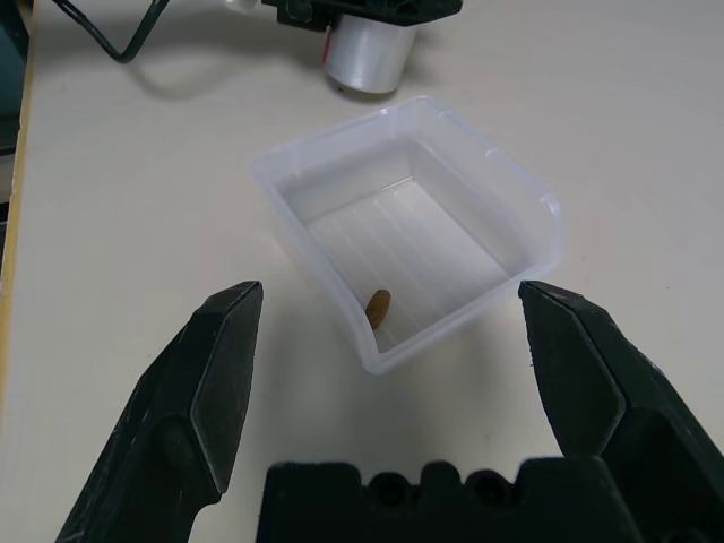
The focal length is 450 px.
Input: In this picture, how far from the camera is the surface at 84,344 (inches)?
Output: 7.1 in
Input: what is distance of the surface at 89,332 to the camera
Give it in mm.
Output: 184 mm
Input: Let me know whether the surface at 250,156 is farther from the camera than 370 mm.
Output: no
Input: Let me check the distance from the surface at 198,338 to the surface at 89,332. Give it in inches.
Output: 4.8 in
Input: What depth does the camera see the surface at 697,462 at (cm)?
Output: 6.6 cm
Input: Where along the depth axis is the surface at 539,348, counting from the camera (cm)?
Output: 11.3 cm
